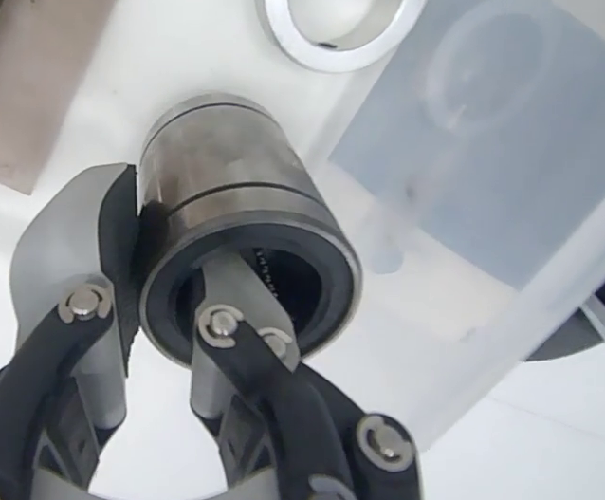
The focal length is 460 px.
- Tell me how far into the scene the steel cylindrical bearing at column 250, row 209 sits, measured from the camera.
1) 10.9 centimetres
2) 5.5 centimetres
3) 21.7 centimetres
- 1) 10.9 centimetres
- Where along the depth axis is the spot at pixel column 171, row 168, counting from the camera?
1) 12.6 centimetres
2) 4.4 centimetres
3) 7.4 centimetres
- 1) 12.6 centimetres
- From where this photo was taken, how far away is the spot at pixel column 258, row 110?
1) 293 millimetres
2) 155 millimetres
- 2) 155 millimetres
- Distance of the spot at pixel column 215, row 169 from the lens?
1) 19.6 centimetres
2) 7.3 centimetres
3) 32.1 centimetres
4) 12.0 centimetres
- 4) 12.0 centimetres
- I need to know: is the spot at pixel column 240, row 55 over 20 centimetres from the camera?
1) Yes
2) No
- 2) No
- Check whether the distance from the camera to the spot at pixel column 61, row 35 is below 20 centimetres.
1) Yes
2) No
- 1) Yes
